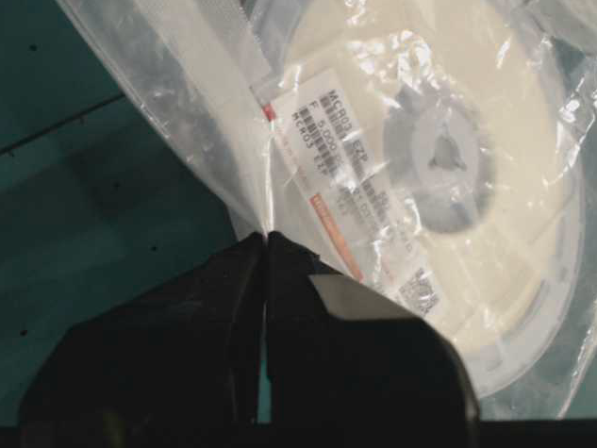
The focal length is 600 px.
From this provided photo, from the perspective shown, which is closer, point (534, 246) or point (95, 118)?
point (95, 118)

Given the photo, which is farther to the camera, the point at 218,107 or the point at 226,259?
the point at 218,107

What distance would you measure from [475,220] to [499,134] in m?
0.037

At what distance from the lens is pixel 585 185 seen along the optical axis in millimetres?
257

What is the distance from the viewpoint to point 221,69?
0.170 metres

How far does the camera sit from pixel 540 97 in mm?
245

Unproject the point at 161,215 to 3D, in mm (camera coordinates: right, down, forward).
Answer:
(-35, -2, 153)

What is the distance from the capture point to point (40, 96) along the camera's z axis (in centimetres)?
13.8

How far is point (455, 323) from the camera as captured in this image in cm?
21.2

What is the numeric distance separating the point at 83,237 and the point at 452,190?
128 millimetres

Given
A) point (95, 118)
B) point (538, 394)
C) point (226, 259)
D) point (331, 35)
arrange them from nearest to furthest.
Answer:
point (226, 259)
point (95, 118)
point (331, 35)
point (538, 394)

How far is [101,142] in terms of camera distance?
145 millimetres

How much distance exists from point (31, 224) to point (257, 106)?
0.073m

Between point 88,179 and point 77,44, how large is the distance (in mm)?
34

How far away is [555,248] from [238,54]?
15.4cm

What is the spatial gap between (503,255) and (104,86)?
155mm

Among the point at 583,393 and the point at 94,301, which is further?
the point at 583,393

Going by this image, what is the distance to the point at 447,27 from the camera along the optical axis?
0.699 feet

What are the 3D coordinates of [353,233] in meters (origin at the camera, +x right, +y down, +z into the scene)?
(0.017, 0.003, 0.190)

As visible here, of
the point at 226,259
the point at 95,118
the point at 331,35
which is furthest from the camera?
the point at 331,35

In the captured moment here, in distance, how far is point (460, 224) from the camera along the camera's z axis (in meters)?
0.215

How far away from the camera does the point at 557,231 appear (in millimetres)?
246

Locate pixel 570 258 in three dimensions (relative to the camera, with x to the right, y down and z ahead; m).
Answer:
(0.113, 0.014, 0.250)
